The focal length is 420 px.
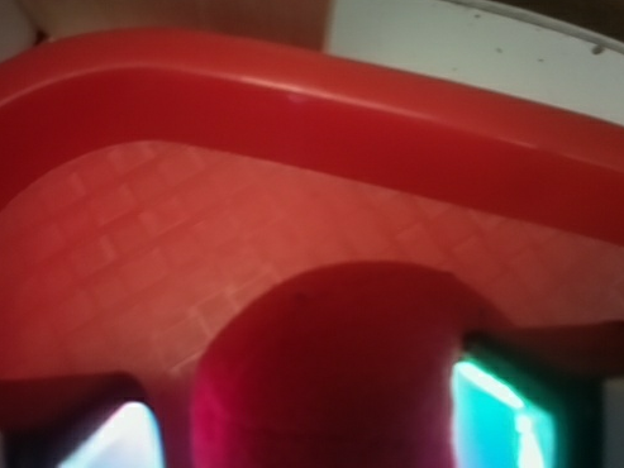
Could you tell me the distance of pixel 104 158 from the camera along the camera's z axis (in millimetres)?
90

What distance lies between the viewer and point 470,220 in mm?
91

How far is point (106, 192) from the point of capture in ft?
0.29

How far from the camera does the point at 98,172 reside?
0.09 metres

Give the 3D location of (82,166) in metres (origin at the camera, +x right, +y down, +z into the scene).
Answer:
(-0.051, -0.015, 0.090)

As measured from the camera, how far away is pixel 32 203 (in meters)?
0.09

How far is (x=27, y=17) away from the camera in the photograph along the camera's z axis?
0.10 m

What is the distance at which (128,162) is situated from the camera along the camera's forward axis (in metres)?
0.09

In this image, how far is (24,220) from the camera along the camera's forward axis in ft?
0.28

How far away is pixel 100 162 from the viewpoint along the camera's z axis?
0.296ft
